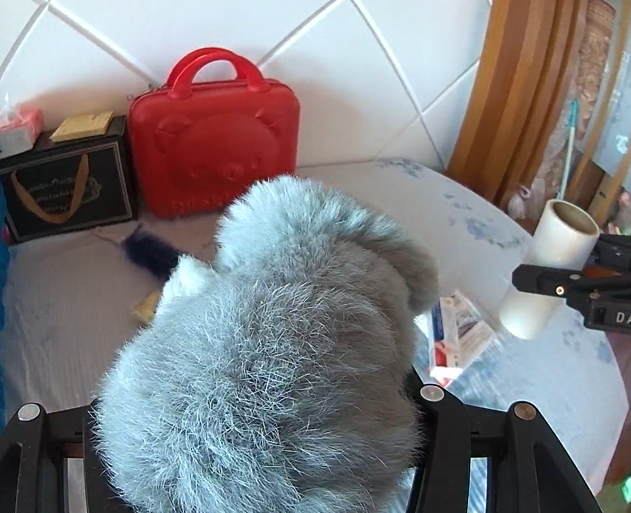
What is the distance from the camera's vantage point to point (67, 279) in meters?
0.44

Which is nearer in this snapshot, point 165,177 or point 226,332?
point 226,332

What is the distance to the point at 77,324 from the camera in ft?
1.28

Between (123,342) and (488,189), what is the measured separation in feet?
3.66

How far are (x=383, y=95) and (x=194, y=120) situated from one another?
52.3cm

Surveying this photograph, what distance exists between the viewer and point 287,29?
1.840 ft

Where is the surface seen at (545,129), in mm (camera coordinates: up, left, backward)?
(447, -871, -948)

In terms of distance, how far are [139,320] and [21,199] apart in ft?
1.08

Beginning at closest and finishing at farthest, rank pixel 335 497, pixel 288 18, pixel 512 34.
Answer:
pixel 335 497 < pixel 288 18 < pixel 512 34

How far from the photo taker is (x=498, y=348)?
18.99 inches

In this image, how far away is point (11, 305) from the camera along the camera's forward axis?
0.37 metres

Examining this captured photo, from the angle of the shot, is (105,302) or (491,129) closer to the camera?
(105,302)

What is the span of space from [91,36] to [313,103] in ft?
1.65

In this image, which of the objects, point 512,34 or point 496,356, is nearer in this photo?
point 496,356

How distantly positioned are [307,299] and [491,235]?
778 mm

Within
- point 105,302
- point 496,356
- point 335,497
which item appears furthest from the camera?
point 496,356

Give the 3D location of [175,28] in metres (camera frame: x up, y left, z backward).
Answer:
(0.420, 0.248, -0.464)

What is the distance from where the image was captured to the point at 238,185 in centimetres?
57.0

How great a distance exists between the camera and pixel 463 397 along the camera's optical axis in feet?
1.35

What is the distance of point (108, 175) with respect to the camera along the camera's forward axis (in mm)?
483

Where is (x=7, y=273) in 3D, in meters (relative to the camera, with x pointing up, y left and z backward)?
(-0.041, 0.555, -0.409)

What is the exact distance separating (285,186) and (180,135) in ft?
1.46

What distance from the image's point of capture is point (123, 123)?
0.49 metres
